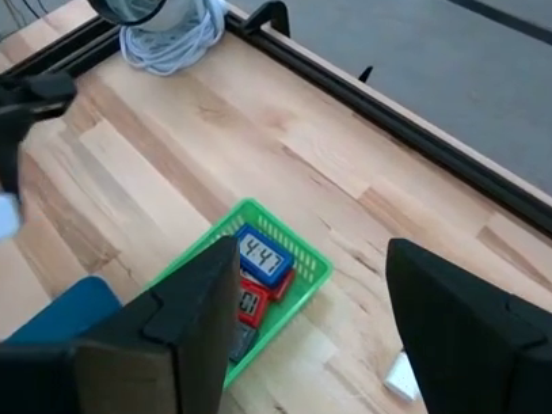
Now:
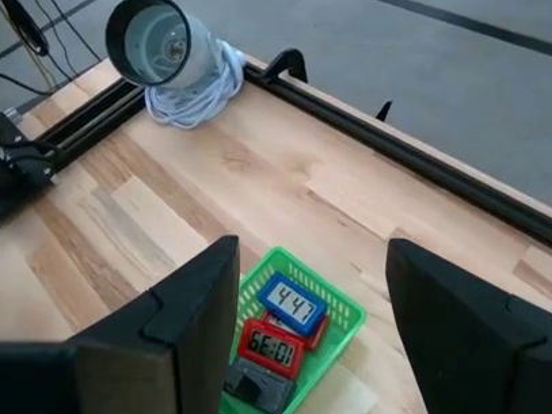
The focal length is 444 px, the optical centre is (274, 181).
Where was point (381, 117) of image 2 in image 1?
[363, 79]
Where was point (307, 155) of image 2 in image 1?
[285, 111]
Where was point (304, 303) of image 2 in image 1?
[271, 255]
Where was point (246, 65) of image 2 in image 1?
[227, 14]
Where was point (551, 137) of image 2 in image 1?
[523, 118]
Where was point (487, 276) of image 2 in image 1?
[453, 240]
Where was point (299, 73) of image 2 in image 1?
[281, 27]
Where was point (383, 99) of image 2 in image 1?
[364, 63]
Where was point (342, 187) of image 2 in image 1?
[318, 145]
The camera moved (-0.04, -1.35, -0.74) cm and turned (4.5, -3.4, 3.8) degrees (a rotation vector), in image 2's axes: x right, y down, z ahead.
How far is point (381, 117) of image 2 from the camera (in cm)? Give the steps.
In image 1: (363, 79)
Lens distortion: small
Corrected for the turn = (363, 79) rotated by (-4.5, 3.4, -3.8) degrees = (383, 108)
Disparity in y = 108 - 117 = -9 px, too small to triangulate
Depth by eye ~ 93.1 cm
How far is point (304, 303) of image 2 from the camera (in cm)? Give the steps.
In image 1: (271, 255)
Lens distortion: small
Corrected for the turn = (271, 255) rotated by (-4.5, 3.4, -3.8) degrees = (304, 291)
Disparity in y = 291 - 303 = -12 px
Pixels from centre = 291 - 181 = 110 px
Depth = (focal length * move down - pixels from centre * move ahead) / disparity = (444 * (-1.35) - 110 * (-0.74)) / (-12) = (-599.4 - (-81.4)) / (-12) = -518 / (-12) = 43.2 cm
